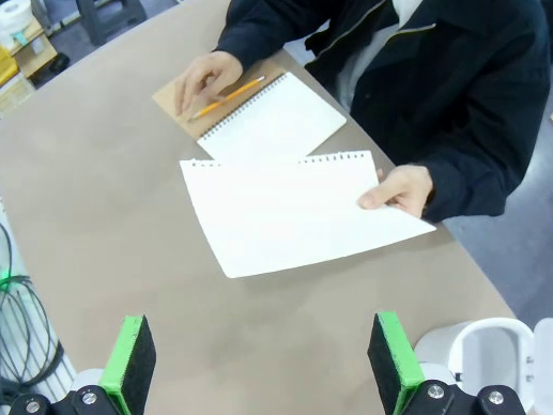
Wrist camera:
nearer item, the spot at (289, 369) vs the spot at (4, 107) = the spot at (289, 369)
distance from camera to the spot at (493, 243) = 147.9 centimeters
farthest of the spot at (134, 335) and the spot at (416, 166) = the spot at (416, 166)
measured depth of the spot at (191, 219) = 57.8 centimeters
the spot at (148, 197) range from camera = 59.1 centimeters
